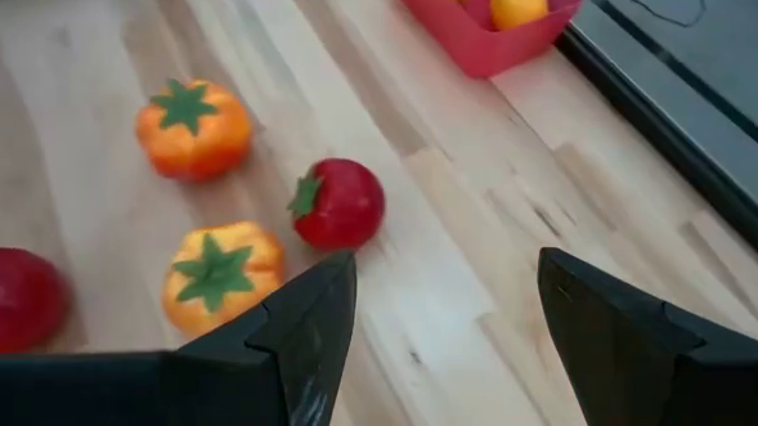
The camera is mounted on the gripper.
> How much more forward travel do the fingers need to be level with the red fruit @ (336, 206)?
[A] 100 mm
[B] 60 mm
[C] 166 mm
[C] 166 mm
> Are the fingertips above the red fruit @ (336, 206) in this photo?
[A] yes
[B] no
[B] no
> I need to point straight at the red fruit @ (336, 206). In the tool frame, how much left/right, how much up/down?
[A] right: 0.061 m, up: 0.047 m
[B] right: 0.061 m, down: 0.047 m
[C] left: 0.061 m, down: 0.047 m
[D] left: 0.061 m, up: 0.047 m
[C] left: 0.061 m, down: 0.047 m
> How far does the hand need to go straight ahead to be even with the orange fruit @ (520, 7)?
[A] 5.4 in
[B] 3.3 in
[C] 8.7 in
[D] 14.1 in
[D] 14.1 in
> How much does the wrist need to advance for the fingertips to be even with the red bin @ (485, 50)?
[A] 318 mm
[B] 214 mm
[A] 318 mm
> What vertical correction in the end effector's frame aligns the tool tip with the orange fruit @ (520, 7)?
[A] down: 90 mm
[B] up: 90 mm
[B] up: 90 mm
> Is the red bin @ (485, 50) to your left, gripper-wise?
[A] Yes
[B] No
[B] No
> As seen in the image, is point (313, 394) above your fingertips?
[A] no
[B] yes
[A] no
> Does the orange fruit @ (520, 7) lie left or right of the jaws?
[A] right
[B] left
[A] right
